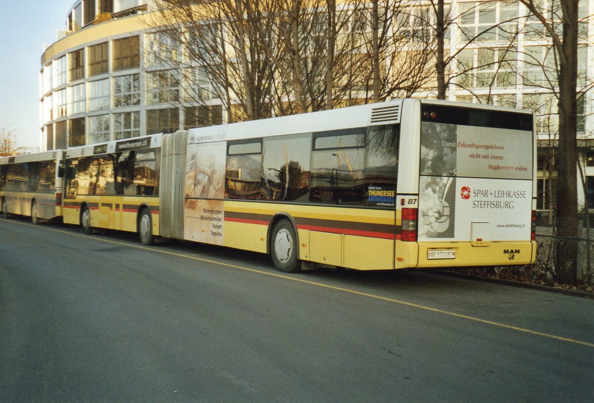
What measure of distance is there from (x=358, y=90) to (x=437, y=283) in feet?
41.5

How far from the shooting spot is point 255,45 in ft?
66.5

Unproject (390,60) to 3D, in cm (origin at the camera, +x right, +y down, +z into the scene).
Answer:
(286, -429, 1902)

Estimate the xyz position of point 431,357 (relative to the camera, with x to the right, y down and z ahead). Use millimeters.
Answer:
(1226, 1418, 5680)

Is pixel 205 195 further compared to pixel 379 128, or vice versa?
pixel 205 195

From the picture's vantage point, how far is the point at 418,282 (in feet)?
35.2

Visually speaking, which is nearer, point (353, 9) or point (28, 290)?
point (28, 290)

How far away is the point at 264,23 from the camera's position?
2012cm

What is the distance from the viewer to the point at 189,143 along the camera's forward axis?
15.4 meters

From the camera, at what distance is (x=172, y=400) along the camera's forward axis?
14.9ft

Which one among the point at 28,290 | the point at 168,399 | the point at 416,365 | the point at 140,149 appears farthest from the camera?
the point at 140,149

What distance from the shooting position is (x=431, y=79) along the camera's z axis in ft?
70.8

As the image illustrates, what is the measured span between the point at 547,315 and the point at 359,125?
13.2 ft

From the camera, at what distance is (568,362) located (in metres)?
5.59

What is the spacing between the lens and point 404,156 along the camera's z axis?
908 cm

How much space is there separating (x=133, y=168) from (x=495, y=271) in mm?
10861

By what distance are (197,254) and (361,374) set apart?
1029 cm

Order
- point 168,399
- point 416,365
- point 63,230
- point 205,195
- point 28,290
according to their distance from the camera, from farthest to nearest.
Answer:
1. point 63,230
2. point 205,195
3. point 28,290
4. point 416,365
5. point 168,399

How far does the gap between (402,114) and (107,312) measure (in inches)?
194

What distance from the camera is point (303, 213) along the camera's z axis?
11328 mm

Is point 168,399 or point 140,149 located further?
point 140,149

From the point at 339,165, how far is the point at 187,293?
10.8 ft

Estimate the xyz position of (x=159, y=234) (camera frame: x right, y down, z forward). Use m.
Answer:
(-3.65, 0.86, 16.53)
